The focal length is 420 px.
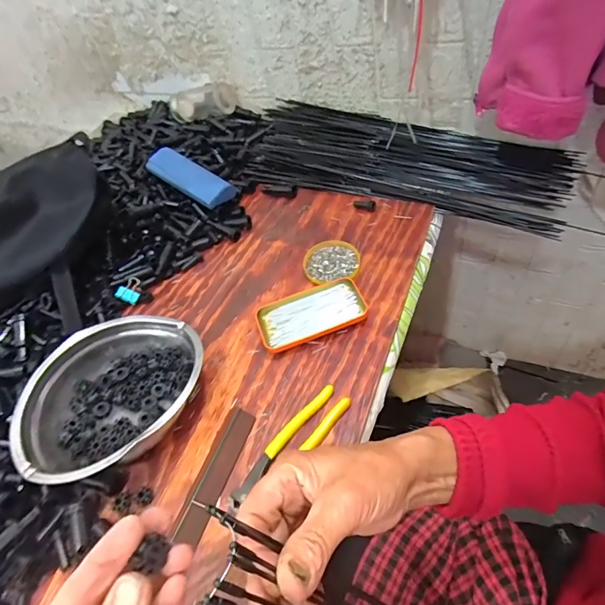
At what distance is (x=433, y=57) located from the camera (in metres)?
0.72

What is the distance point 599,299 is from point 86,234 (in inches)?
45.13

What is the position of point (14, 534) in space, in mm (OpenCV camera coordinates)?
(-290, 234, 440)

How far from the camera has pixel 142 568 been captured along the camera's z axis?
0.22 metres

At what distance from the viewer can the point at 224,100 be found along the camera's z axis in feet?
3.02

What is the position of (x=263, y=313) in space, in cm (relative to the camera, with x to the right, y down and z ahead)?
(-5.4, 1.5, 59.4)

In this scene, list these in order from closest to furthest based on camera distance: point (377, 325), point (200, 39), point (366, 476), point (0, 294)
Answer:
1. point (366, 476)
2. point (377, 325)
3. point (0, 294)
4. point (200, 39)

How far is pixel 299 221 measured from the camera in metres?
0.73

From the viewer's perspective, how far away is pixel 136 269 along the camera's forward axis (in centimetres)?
68.6

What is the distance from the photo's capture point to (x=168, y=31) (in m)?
0.91

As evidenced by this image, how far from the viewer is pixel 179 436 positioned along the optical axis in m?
0.51

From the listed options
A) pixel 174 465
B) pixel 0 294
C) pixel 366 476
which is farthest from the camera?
pixel 0 294

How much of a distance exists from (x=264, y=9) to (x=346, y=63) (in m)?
0.18

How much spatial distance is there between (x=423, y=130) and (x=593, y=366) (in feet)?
3.07

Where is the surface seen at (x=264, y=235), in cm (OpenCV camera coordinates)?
(-6.3, -11.3, 71.3)

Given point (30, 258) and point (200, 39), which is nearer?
point (30, 258)

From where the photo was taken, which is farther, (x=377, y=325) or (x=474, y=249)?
(x=474, y=249)

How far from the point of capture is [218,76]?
3.059ft

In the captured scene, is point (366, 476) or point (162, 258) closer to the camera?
point (366, 476)

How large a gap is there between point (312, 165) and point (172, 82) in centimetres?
47.7

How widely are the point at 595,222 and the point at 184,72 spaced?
37.11 inches

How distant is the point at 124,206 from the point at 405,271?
1.558 ft

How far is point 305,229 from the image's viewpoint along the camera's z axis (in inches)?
28.28
